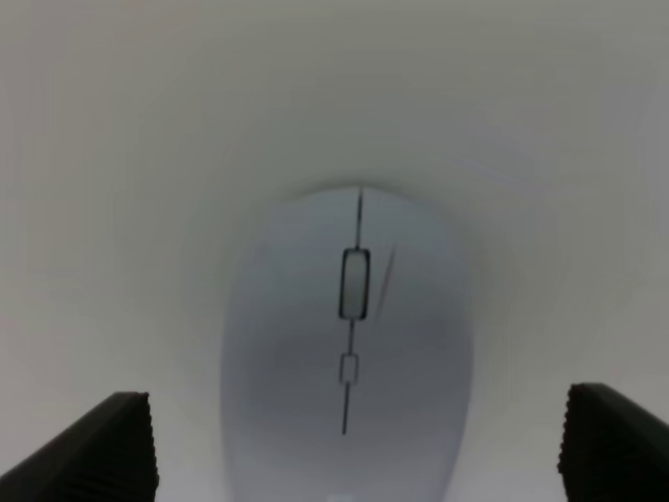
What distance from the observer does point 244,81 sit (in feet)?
0.505

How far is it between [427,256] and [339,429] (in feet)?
0.168

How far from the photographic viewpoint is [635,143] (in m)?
0.161

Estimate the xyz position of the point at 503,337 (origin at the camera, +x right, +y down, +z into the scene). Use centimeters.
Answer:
(4.4, 2.3, 16.7)

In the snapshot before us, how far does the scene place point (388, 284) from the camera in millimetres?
164

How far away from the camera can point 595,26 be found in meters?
0.157

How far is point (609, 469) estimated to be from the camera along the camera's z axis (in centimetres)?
9.9

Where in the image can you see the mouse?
[350, 346]

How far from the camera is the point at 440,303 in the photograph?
166mm

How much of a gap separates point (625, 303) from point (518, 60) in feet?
0.223

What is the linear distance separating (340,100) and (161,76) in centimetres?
4.3

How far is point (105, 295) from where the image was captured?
0.158 metres

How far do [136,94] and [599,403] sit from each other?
0.393 feet

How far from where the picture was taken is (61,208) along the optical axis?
6.08 inches

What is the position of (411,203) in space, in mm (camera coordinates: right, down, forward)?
(20, -11, 161)
